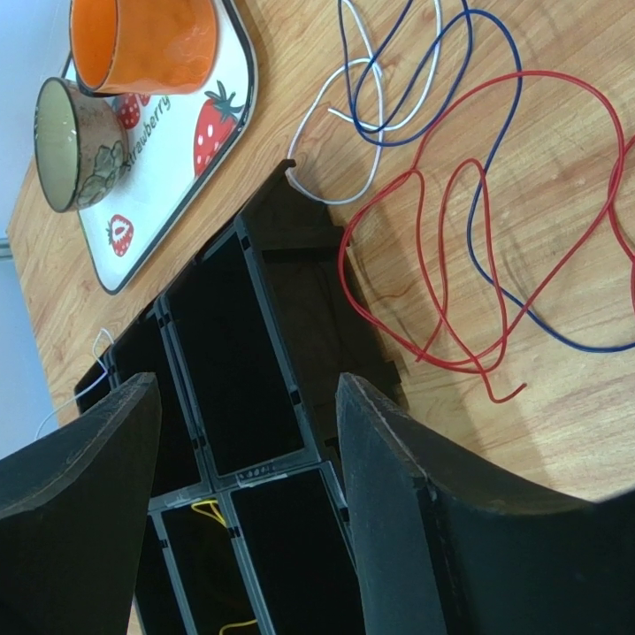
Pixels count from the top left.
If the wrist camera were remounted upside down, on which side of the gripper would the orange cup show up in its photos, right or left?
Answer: right
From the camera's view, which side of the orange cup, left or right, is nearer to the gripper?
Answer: right
